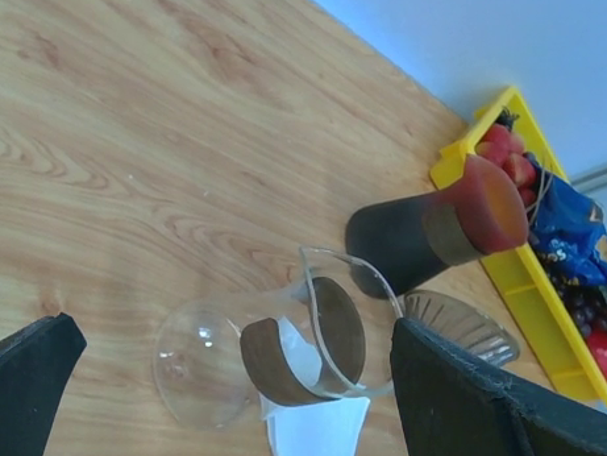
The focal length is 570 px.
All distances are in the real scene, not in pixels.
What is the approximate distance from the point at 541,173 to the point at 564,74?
16.8 centimetres

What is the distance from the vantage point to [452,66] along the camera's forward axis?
0.784 metres

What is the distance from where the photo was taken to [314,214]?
0.515m

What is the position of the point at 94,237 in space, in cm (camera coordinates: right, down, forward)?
(-13.1, 0.6, 34.4)

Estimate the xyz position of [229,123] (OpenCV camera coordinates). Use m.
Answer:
(-0.063, -0.087, 0.475)

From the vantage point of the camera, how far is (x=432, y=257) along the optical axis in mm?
491

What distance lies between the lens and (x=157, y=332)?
0.353 meters

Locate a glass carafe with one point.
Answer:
[256, 363]

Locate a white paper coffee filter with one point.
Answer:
(317, 448)

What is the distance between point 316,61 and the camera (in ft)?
1.993

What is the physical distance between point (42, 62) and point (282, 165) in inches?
8.51

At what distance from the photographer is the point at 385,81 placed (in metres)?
0.701

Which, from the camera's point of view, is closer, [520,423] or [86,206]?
[520,423]

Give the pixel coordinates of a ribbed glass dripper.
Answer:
[453, 323]

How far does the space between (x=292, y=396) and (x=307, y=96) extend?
1.152ft

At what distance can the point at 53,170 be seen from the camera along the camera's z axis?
338mm

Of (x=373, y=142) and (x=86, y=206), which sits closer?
(x=86, y=206)

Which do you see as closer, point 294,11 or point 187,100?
point 187,100

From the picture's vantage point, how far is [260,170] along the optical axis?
48.1 centimetres

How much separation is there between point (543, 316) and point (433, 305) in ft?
0.858
